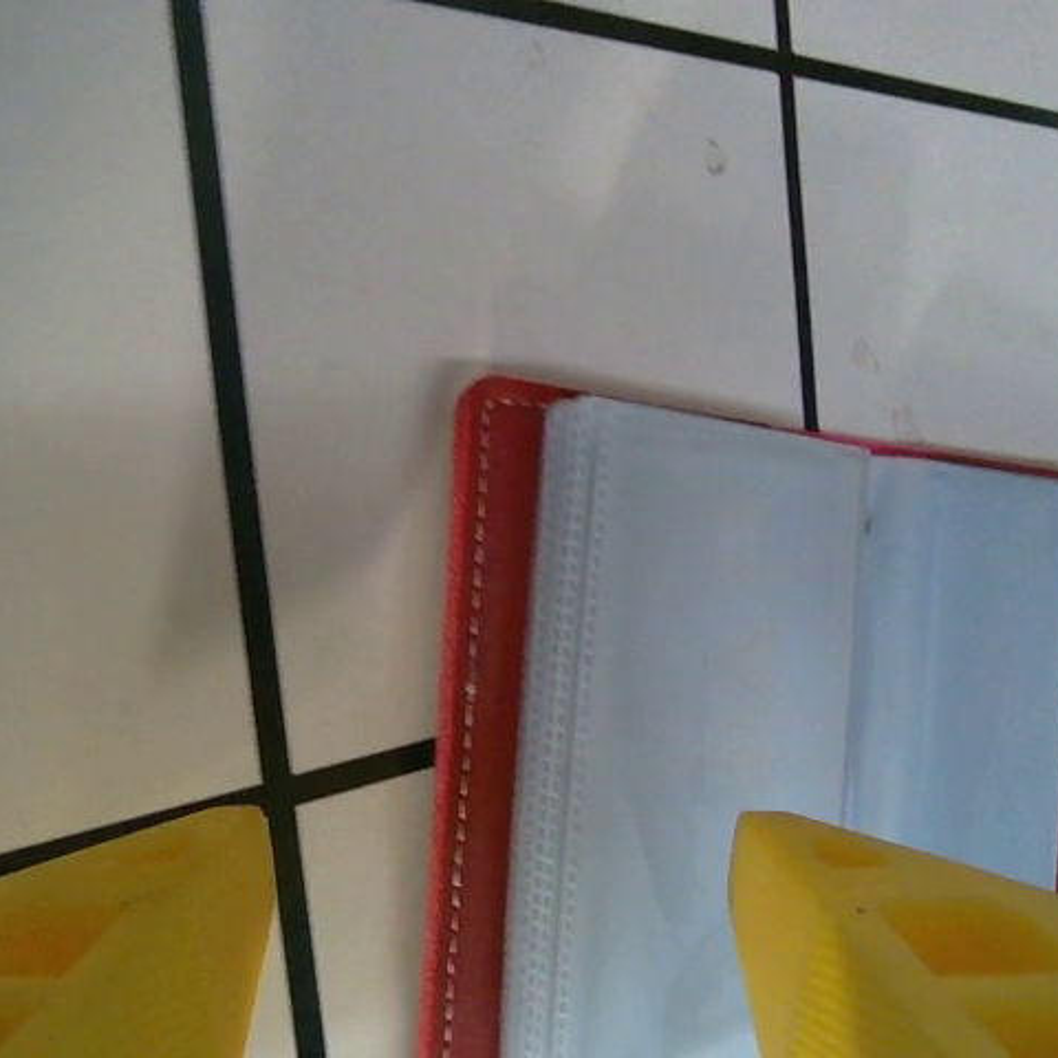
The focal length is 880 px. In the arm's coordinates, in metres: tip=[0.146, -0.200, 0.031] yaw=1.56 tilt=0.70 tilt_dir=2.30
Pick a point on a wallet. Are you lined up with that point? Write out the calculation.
Wallet: pixel (710, 640)
Going straight down, the gripper lands at: (400, 794)
Error right in the picture ≈ 0.044 m
Error up in the picture ≈ 0.018 m
Picture right, in the arm's axes = (cos(yaw), sin(yaw)) = (cos(1.56), sin(1.56)) = (0.011, 1.000)
Picture up, in the arm's axes = (-sin(yaw), cos(yaw)) = (-1.000, 0.011)
Move = error right · picture right + error up · picture up = 0.044 · (0.011, 1.000) + 0.018 · (-1.000, 0.011) = (-0.018, 0.044) m
New position = tip + move = (0.146, -0.200) + (-0.018, 0.044) = (0.128, -0.156) m
Length of the move = √((-0.018)² + 0.044²) = 0.048 m
Lined up (within 0.02 m)? 0.048 ≥ 0.02, so no
